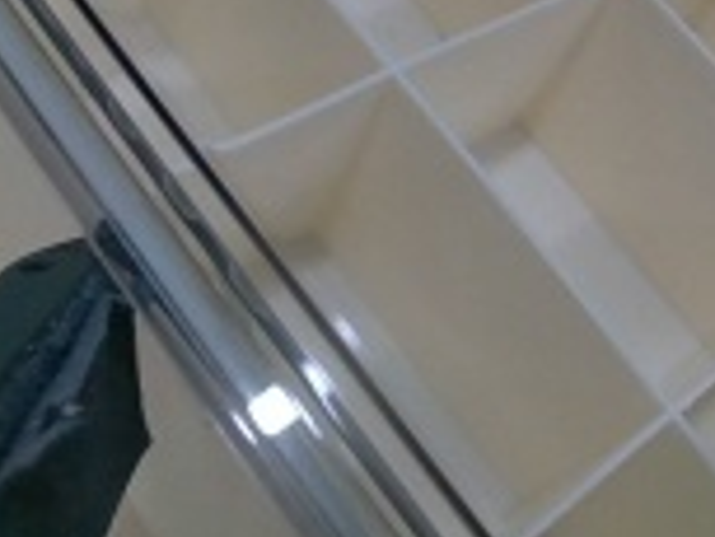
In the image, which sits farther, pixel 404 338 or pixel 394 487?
pixel 404 338

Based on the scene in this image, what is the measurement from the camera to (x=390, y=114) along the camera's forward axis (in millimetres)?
154

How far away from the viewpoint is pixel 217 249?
9.0 cm

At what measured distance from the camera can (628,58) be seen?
188mm

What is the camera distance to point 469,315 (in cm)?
16.1

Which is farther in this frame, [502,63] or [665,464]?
[502,63]

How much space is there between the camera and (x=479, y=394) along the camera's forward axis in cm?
16.8

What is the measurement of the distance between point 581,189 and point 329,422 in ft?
0.455

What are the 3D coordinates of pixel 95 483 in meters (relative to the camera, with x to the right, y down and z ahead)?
(-0.021, 0.017, 0.083)

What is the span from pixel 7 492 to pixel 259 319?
27 mm

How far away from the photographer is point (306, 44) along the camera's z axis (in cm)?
16.2

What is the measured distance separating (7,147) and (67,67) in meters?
0.018

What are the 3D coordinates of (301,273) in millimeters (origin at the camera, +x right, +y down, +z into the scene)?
(-10, 1, 183)

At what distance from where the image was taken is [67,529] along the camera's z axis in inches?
3.05

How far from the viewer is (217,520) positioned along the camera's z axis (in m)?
0.115

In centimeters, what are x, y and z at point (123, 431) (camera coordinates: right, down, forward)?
(-2.0, 1.4, 8.9)

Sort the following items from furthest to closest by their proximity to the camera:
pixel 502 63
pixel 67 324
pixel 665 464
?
pixel 502 63 → pixel 665 464 → pixel 67 324

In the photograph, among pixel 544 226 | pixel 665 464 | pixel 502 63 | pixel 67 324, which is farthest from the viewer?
pixel 544 226

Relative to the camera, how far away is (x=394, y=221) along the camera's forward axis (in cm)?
16.5

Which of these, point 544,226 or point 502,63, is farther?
point 544,226

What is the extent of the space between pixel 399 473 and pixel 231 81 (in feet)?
0.378

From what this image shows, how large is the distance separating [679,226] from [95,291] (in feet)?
0.462

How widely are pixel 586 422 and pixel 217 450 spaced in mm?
74
